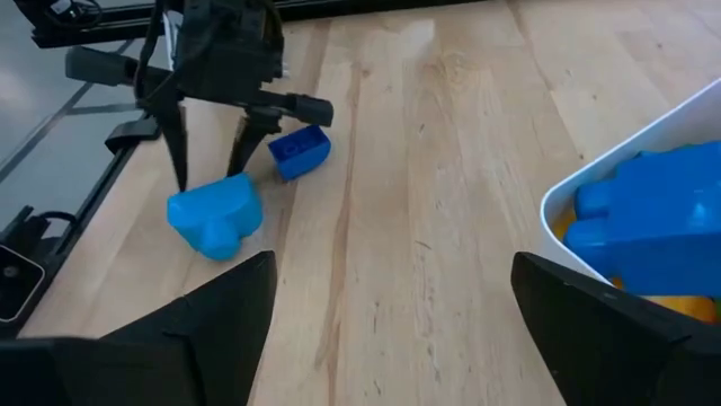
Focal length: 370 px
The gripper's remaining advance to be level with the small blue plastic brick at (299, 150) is 21.1 centimeters.
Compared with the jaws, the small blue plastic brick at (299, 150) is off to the left.
